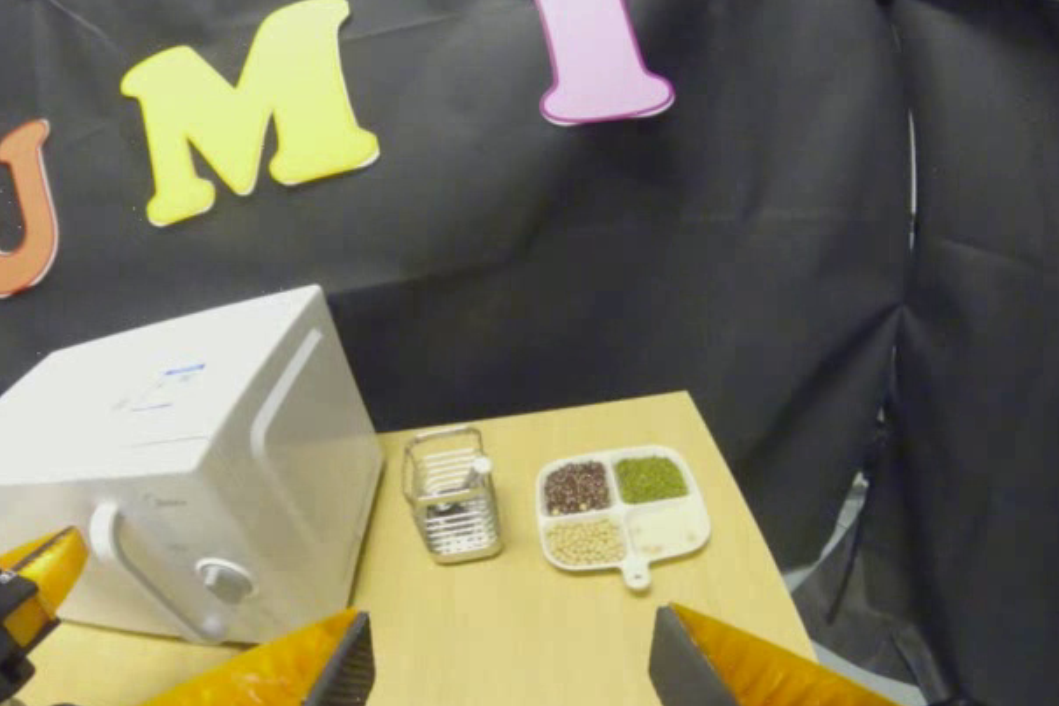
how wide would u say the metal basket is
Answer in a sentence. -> The width of the metal basket is 8 cm.
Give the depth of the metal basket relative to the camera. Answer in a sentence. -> From the viewpoint of this photo, the metal basket is 55 cm away.
